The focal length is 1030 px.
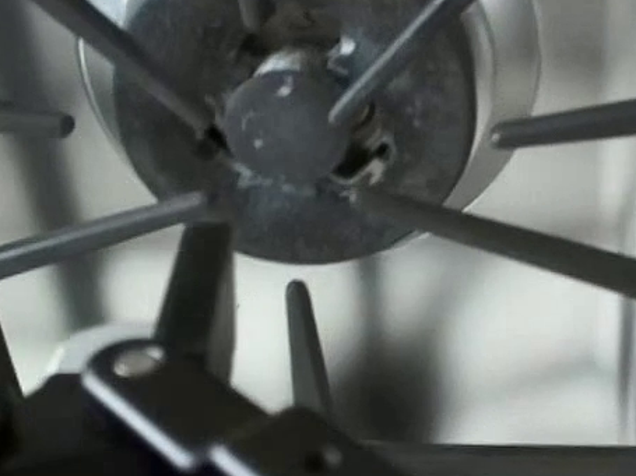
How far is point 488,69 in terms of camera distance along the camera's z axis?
306 mm

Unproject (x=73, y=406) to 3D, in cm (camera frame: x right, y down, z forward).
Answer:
(-2.7, 1.9, 11.6)

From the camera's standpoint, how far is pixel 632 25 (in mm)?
299

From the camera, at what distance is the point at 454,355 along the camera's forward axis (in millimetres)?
370

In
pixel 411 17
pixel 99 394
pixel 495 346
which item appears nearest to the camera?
pixel 99 394

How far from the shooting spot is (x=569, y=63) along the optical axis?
312 mm

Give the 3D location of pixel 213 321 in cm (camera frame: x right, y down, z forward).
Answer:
(-1.3, 1.0, 13.0)

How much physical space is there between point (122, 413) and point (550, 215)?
25.2 cm

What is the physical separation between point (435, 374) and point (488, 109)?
0.110 meters

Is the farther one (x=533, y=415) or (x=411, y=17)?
(x=533, y=415)

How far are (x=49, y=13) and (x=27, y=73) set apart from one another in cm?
4.2

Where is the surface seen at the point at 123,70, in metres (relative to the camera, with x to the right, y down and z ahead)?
(-0.055, -0.048, 0.289)

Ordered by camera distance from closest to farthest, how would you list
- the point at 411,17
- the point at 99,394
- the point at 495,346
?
the point at 99,394 < the point at 411,17 < the point at 495,346

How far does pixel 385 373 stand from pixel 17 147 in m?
0.153

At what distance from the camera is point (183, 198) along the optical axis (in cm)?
31.5

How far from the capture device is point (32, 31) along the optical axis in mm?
307

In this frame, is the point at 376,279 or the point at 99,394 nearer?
the point at 99,394

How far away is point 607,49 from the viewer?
1.004 feet

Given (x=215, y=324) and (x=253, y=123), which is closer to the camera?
(x=215, y=324)

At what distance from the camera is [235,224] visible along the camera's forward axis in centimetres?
33.3

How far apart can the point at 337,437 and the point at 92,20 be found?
0.680 ft

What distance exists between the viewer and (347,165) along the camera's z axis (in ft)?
1.059

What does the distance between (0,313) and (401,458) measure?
15.1 cm
